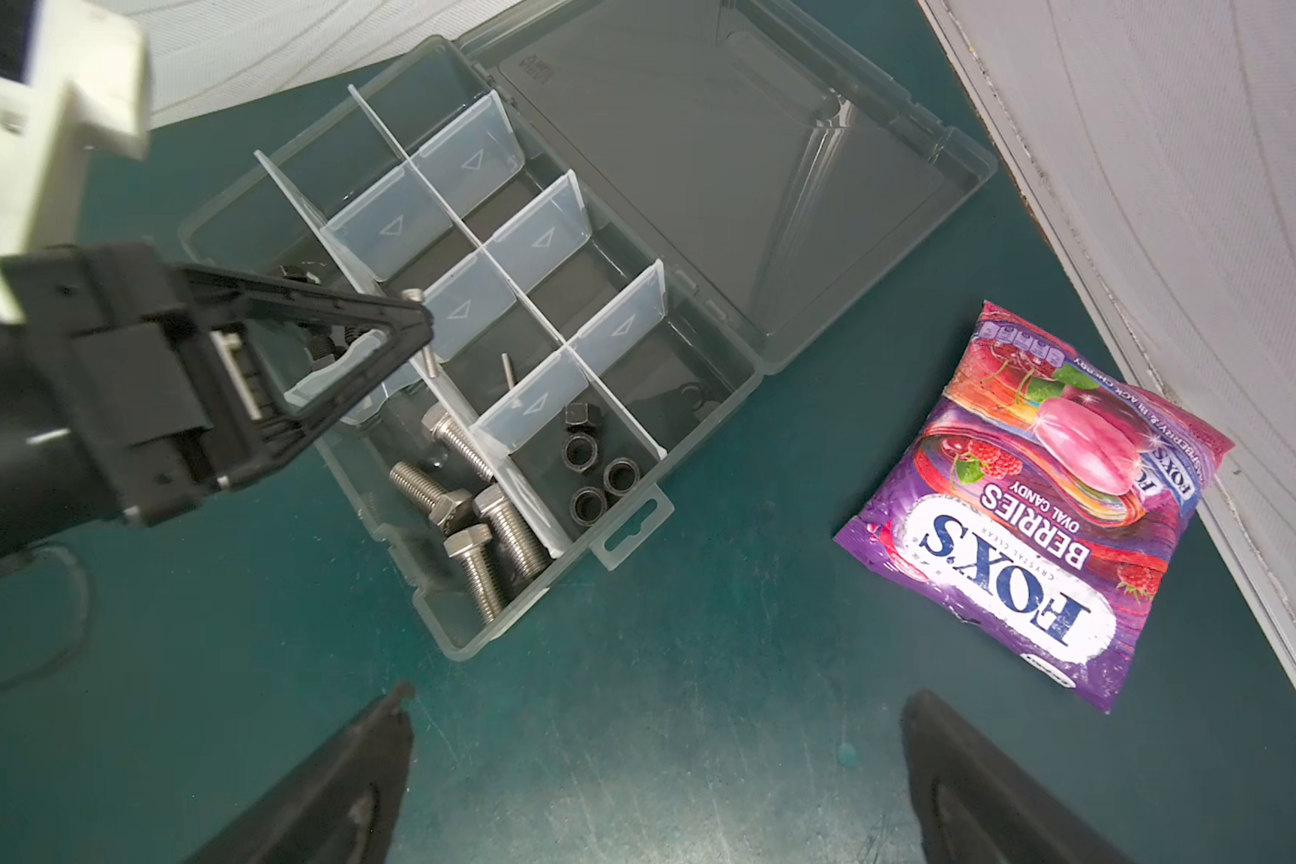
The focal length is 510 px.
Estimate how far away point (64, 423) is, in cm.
14.6
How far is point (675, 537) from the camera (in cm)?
28.4
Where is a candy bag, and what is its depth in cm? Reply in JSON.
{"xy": [1041, 506], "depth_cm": 24.5}
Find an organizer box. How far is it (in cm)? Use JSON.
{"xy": [616, 538], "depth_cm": 25.5}
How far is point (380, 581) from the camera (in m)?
0.293
